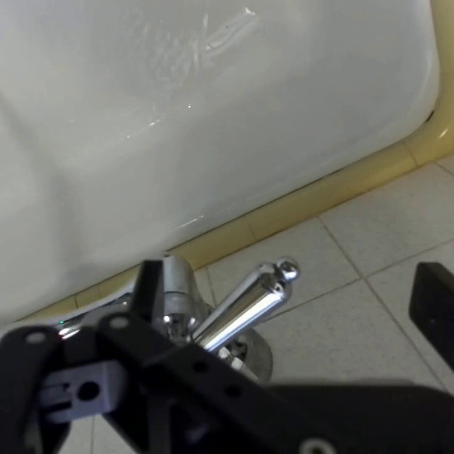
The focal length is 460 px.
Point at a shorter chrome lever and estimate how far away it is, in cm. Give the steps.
Position in the image: (243, 309)
Endpoints: (234, 291), (263, 320)
Size in pixels = √((263 - 234)² + (320 - 291)²) = 41 px
Actual size ≈ 1.8 cm
Distance from the camera = focal length × actual size / size in pixels = 460 × 1.8 / 41 = 20.2 cm
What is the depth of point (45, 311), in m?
0.462
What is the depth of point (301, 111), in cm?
47.6
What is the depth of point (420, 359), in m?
0.267
